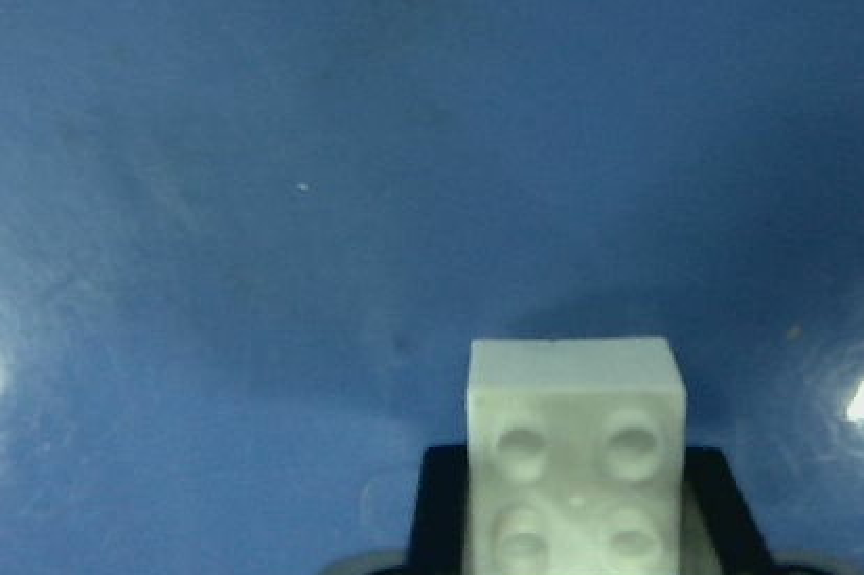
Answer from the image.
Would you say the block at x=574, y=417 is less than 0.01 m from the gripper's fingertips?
no
